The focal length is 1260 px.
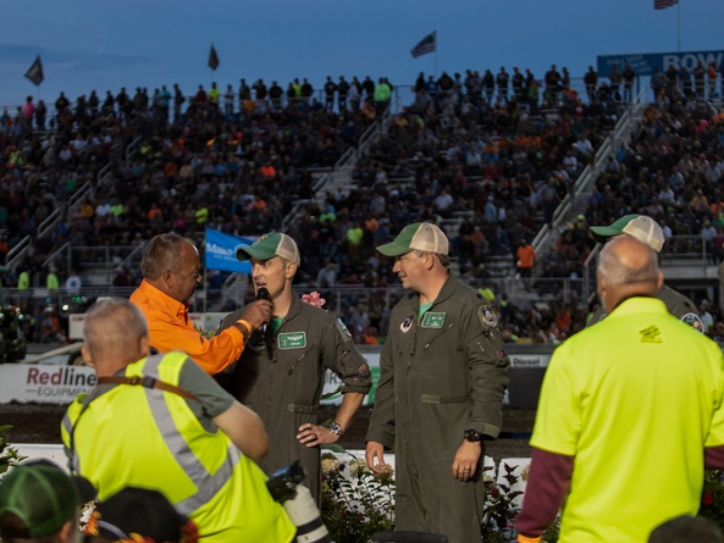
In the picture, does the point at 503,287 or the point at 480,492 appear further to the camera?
the point at 503,287

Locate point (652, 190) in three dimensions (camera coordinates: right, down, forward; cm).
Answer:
(695, -193, 3048)

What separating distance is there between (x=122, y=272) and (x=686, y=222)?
506 inches

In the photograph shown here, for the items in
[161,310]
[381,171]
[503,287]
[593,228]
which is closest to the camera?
[161,310]

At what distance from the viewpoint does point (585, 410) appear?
4.30 m

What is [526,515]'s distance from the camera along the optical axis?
432 cm

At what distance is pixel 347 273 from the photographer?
28.1 m

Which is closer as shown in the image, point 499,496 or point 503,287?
point 499,496

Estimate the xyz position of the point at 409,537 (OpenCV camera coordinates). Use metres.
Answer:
(0.16, 0.89, 4.21)

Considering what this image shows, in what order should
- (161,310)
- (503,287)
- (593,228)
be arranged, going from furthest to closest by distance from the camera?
(503,287), (593,228), (161,310)

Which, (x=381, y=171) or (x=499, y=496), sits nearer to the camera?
(x=499, y=496)

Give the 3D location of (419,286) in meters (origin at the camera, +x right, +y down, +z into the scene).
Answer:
(0.28, 0.07, 6.24)

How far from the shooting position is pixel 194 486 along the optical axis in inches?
164

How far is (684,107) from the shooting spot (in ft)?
113

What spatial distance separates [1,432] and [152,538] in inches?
231

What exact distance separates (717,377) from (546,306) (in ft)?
69.1

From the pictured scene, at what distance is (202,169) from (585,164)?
10.5 metres

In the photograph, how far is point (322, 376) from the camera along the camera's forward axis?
671cm

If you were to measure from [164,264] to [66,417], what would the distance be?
1.54m

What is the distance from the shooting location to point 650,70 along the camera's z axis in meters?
41.9

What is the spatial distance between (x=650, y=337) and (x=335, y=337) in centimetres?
264

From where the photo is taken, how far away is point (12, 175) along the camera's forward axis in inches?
1445

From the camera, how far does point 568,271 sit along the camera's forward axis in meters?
26.4
